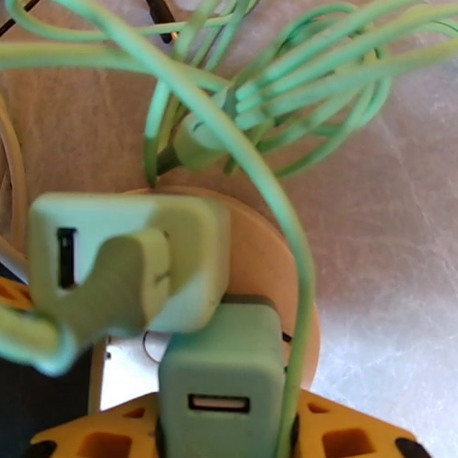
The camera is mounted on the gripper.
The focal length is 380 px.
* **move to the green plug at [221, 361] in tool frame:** 0.3cm left; 2.8cm up; 1.2cm back
